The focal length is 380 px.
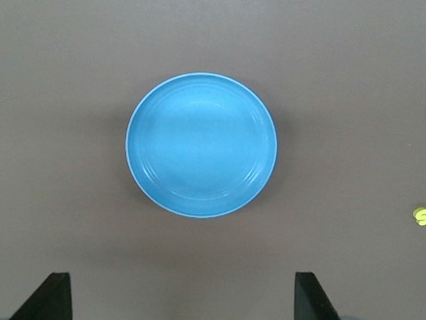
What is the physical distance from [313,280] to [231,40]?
15.33 inches

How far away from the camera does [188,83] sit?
48.1 cm

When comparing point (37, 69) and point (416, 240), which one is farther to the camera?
point (416, 240)

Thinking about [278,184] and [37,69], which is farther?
[278,184]

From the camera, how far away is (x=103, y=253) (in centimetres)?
56.7

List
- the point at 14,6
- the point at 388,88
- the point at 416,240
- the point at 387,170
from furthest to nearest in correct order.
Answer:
1. the point at 416,240
2. the point at 387,170
3. the point at 388,88
4. the point at 14,6

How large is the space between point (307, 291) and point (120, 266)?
0.484 meters

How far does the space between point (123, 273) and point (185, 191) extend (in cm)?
16.7

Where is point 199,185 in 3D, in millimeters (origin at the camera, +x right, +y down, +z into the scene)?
(-18, 35, 529)

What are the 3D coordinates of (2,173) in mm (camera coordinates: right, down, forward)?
(-295, 19, 525)

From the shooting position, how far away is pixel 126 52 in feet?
1.569

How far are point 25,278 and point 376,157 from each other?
0.544 metres

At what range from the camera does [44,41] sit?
0.472m

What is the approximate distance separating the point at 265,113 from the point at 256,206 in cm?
14.2

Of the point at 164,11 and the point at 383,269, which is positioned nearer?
the point at 164,11

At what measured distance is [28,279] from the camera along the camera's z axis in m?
0.578

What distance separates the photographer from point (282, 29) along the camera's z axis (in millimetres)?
474

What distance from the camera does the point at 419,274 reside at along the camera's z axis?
0.590 m

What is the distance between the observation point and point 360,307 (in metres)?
0.606

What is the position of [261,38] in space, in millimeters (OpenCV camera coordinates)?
(62, -155, 477)

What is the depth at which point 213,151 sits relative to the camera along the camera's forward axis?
1.694 ft

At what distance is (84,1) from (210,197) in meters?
0.302

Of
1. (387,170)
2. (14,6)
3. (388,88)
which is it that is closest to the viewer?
(14,6)
